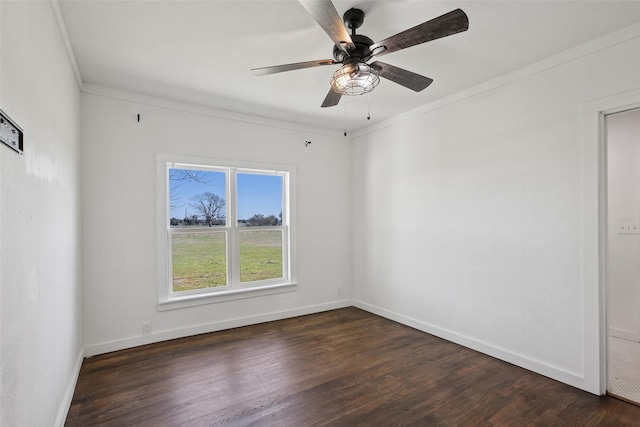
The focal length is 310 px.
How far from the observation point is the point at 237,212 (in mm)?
4047

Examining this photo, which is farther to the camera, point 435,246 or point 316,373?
point 435,246

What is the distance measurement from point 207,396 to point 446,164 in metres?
3.23

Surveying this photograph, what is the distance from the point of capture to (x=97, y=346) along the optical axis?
3.09 metres

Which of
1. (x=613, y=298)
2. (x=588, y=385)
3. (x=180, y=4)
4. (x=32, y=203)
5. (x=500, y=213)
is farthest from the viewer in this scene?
(x=613, y=298)

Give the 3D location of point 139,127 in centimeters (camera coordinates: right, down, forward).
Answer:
(-197, -94, 336)

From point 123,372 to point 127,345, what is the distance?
22.4 inches

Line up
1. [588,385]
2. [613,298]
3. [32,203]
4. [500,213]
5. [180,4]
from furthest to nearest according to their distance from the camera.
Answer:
[613,298] → [500,213] → [588,385] → [180,4] → [32,203]

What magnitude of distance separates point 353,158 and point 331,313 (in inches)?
94.0

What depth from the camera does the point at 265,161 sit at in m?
4.15

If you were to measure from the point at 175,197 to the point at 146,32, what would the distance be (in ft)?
6.18

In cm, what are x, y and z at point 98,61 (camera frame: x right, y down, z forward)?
(-189, -130, 263)

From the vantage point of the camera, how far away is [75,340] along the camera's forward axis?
2.65 m

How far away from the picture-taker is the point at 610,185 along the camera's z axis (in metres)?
3.64

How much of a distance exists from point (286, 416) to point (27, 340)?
1.56 meters

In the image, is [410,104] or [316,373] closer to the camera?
[316,373]

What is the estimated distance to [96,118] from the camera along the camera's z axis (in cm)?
314

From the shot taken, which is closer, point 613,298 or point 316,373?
point 316,373

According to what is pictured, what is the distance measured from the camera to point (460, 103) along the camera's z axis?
3.33 m

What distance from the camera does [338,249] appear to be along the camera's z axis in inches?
188

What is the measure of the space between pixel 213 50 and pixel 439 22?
68.6 inches

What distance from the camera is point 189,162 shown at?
3625mm

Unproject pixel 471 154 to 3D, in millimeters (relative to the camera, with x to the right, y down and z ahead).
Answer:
(1596, -621, 3250)
